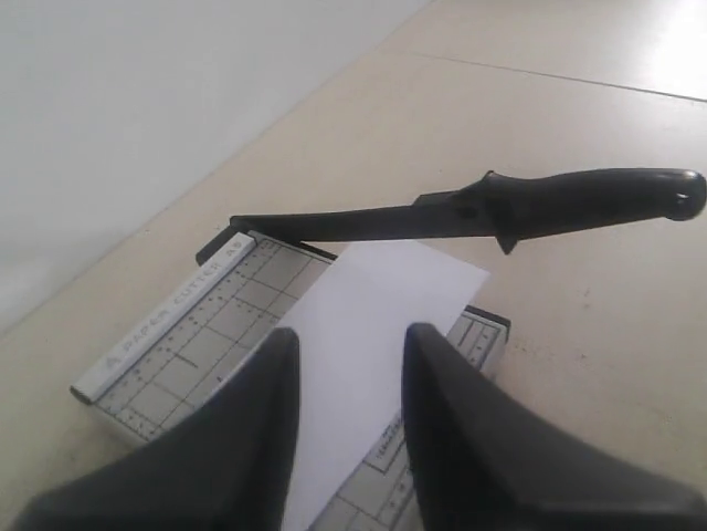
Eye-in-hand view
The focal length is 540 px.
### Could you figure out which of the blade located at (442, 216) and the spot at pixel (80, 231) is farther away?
spot at pixel (80, 231)

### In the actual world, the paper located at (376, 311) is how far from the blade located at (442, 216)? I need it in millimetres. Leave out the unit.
96

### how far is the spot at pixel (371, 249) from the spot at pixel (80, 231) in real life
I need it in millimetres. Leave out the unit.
252

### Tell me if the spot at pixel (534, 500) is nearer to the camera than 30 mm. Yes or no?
No

